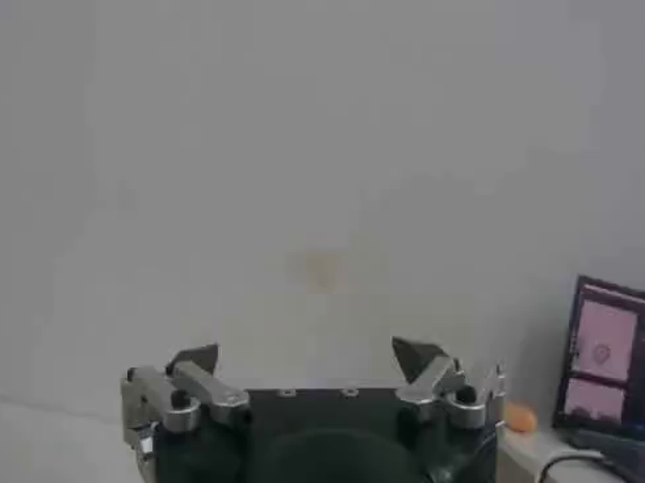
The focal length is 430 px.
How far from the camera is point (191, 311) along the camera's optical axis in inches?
26.87

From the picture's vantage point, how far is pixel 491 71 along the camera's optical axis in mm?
762

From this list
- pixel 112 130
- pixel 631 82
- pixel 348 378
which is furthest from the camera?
pixel 631 82

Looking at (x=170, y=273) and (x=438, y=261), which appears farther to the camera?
(x=438, y=261)

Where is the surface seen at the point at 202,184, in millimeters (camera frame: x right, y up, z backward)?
(-193, 92, -677)

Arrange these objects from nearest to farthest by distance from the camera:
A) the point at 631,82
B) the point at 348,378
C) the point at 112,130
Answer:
the point at 112,130 → the point at 348,378 → the point at 631,82

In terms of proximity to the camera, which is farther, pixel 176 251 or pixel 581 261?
pixel 581 261

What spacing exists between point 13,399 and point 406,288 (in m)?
0.663

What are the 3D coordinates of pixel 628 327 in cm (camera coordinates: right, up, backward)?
(51.0, -14.4, -75.1)

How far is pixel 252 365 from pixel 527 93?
667 millimetres

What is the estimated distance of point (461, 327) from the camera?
0.776 m

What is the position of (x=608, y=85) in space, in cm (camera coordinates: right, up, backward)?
(51.1, 27.8, -80.7)

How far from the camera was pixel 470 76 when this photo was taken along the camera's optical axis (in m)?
0.755

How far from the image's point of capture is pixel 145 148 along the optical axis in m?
0.657

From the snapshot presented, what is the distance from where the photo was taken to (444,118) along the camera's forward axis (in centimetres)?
75.1

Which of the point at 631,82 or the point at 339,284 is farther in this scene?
the point at 631,82

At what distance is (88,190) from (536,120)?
766 mm

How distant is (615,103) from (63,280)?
39.31 inches

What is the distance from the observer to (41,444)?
54.1 centimetres

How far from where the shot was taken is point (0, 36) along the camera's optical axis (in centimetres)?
60.6

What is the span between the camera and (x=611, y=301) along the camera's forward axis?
2.442ft

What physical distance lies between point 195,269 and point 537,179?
61.7 cm

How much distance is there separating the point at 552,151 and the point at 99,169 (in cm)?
77.2
